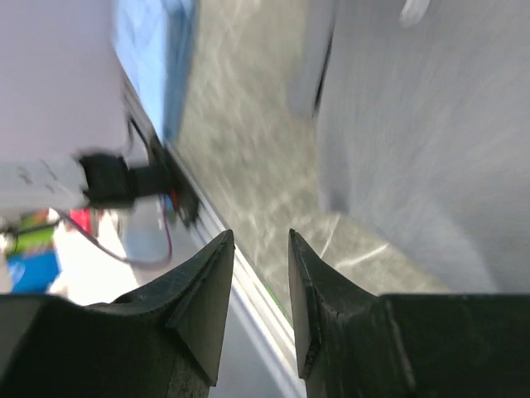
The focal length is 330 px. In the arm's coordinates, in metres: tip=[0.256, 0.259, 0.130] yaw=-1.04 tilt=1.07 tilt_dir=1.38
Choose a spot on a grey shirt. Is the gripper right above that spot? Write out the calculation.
Grey shirt: at (424, 116)
Spot straight below the gripper: (406, 198)
Error right in the picture ≈ 0.008 m
Error up in the picture ≈ 0.053 m
Picture right, in the arm's axes = (cos(yaw), sin(yaw)) = (cos(-1.04), sin(-1.04)) = (0.506, -0.862)
Picture up, in the arm's axes = (-sin(yaw), cos(yaw)) = (0.862, 0.506)
Move = error right × picture right + error up × picture up = 0.008 × (0.506, -0.862) + 0.053 × (0.862, 0.506) = (0.050, 0.020) m
New position = tip + move = (0.256, 0.259) + (0.050, 0.020) = (0.306, 0.279) m
Length of the move = √(0.050² + 0.020²) = 0.054 m
Lined up (within 0.02 m)? 0.054 ≥ 0.02, so no
